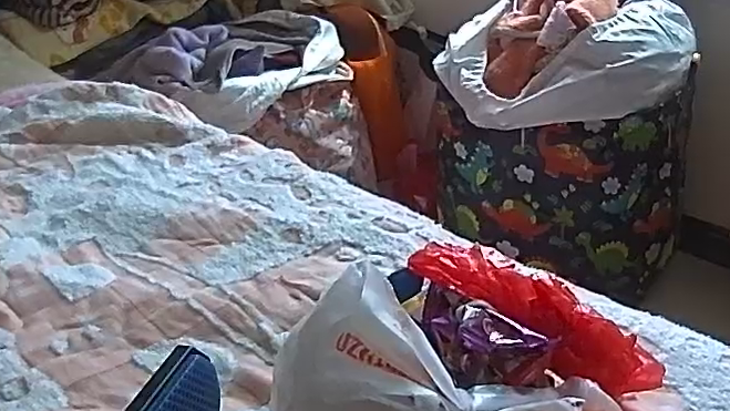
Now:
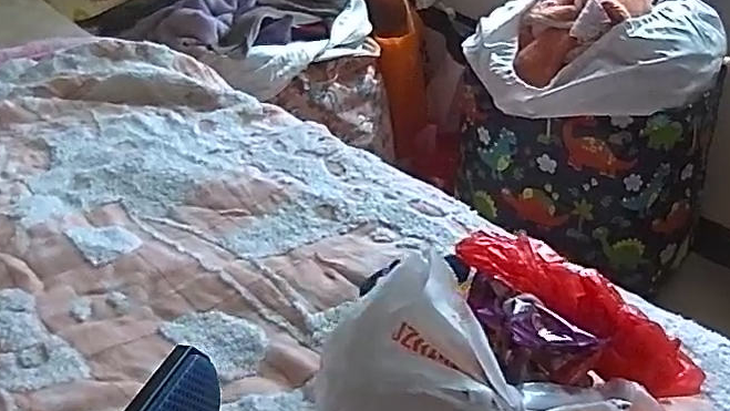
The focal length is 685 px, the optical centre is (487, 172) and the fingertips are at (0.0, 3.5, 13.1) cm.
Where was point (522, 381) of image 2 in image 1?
[475, 385]
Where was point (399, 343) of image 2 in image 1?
[344, 353]
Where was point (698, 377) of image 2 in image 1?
[658, 371]
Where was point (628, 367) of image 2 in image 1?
[583, 365]
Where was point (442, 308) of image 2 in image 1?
[383, 317]
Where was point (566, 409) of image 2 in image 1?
[517, 409]
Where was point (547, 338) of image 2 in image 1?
[497, 342]
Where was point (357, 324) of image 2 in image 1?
[299, 338]
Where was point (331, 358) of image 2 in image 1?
[280, 373]
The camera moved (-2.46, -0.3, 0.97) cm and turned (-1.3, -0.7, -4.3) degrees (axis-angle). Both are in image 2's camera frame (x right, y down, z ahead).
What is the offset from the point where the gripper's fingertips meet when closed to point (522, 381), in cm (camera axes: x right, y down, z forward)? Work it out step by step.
Same point in image 1: (475, 385)
Lens distortion: small
Without the rotation = (475, 385) rotated by (1.3, 0.7, 4.3) degrees = (468, 367)
Parallax in x = 468 - 522 = -54 px
Pixels from centre = 468 - 487 = -19 px
Depth = (focal length × move right - pixels from centre × move ahead) / parallax = (685 × (-2.46) - (-19) × 0.97) / (-54) = (-1685.1 - (-18.43)) / (-54) = -1666.67 / (-54) = 30.9 cm
Right of the camera ≈ 1.6 cm
Down from the camera ≈ 9.8 cm
Offset = (right, down, depth) - fingertips = (1.6, 9.8, 30.9) - (0.0, 3.5, 13.1) = (1.6, 6.3, 17.8) cm
Would closing now pinch that exact spot? no
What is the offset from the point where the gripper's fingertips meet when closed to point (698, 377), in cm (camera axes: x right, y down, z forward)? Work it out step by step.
Same point in image 1: (658, 371)
Lens distortion: too large to triangulate
Depth by eye ≈ 34.8 cm
Right of the camera ≈ 11.5 cm
Down from the camera ≈ 11.1 cm
Offset = (right, down, depth) - fingertips = (11.5, 11.1, 34.8) - (0.0, 3.5, 13.1) = (11.5, 7.6, 21.7) cm
Would closing now pinch that exact spot? no
